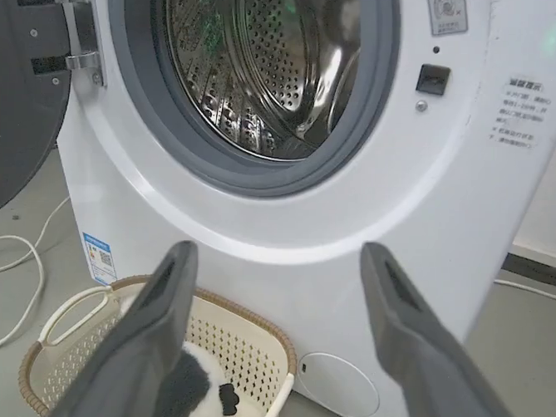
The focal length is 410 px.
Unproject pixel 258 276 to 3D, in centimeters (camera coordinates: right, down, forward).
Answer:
(-2.5, 8.4, 50.4)

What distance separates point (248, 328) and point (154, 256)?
181mm

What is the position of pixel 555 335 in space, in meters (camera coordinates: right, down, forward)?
(0.514, 0.235, 0.746)

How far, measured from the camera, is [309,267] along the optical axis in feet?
1.49

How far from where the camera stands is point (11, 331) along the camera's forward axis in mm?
672

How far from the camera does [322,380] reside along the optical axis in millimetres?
530

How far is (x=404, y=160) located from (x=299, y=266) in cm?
16.7

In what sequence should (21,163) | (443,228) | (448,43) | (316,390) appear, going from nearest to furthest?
(448,43) → (443,228) → (21,163) → (316,390)

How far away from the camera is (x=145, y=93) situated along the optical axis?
1.641 ft

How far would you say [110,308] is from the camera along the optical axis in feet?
1.86

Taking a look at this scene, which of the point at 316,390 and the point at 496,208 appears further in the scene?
the point at 316,390

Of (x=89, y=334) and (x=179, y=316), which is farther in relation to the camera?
(x=89, y=334)

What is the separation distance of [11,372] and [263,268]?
1.482 feet

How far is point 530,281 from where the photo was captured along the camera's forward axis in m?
0.87

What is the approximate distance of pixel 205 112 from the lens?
55.4 centimetres

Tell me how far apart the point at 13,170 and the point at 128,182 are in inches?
5.43

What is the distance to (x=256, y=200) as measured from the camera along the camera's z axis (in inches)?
18.89
